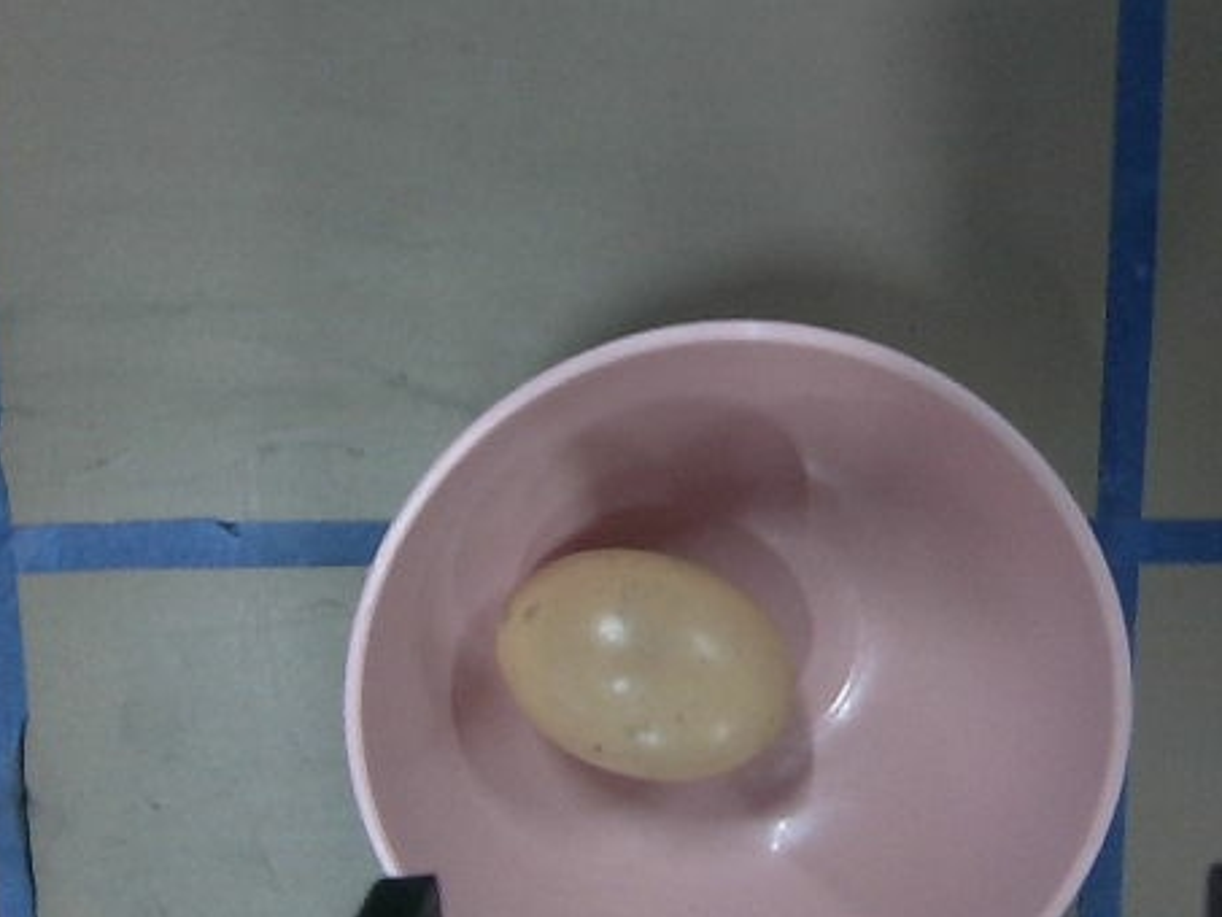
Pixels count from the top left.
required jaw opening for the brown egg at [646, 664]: 0.06 m
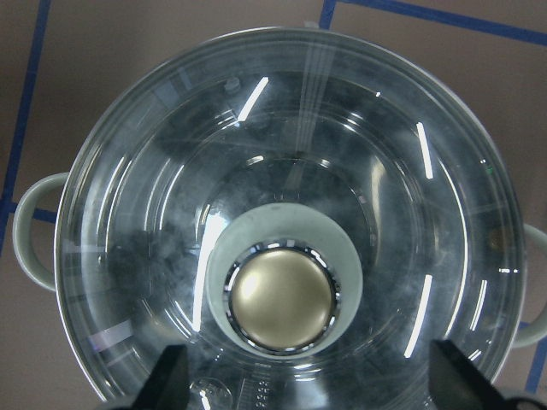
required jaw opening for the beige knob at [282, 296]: 0.04 m
